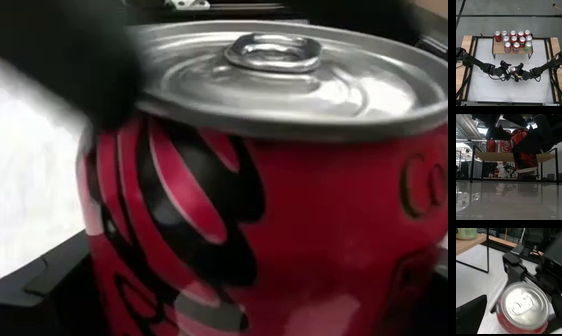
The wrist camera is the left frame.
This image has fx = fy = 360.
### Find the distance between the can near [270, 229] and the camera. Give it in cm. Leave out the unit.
5.1

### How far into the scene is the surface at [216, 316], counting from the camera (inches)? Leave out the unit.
2.2

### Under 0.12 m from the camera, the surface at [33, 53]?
Yep.

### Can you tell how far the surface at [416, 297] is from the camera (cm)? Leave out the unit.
6.8

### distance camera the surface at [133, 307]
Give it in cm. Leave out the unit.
6.3

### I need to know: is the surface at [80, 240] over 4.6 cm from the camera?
Yep.

